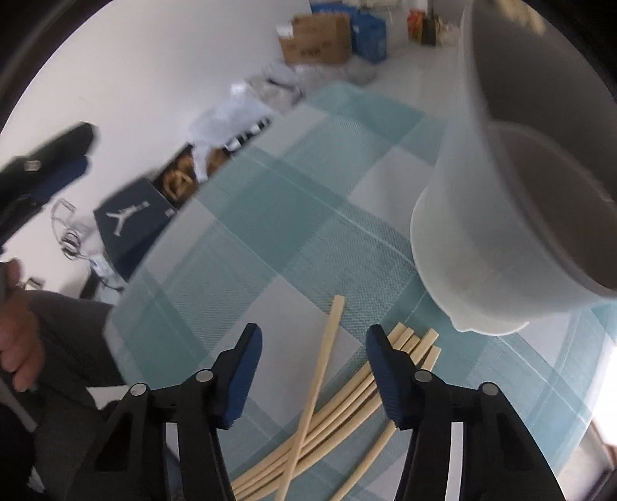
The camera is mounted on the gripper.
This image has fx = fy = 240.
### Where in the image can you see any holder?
<481, 231>

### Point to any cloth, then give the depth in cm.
<251, 231>, 16.9 cm

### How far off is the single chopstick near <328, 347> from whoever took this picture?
I'd estimate 13.7 cm.

